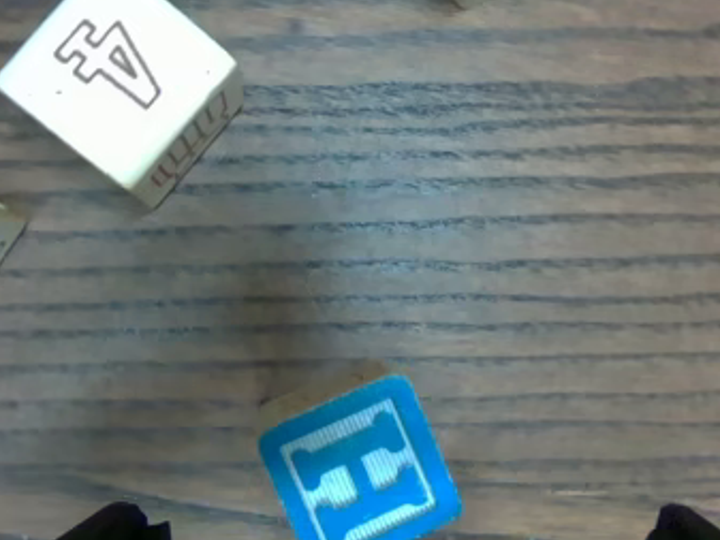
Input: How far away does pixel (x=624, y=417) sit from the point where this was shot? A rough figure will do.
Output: The distance from the camera to pixel (x=624, y=417) is 162 mm.
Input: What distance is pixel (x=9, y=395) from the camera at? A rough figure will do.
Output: Pixel (x=9, y=395) has a depth from the camera of 146 mm.
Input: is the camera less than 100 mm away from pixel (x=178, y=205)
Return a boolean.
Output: False
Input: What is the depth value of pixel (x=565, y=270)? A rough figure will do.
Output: In camera coordinates, pixel (x=565, y=270) has a depth of 162 mm.
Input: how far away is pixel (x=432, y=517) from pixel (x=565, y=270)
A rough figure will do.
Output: Pixel (x=565, y=270) and pixel (x=432, y=517) sit about 68 mm from each other.
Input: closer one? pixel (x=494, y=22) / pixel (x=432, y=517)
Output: In this photo, of pixel (x=494, y=22) and pixel (x=432, y=517), the one closer to the camera is pixel (x=432, y=517).
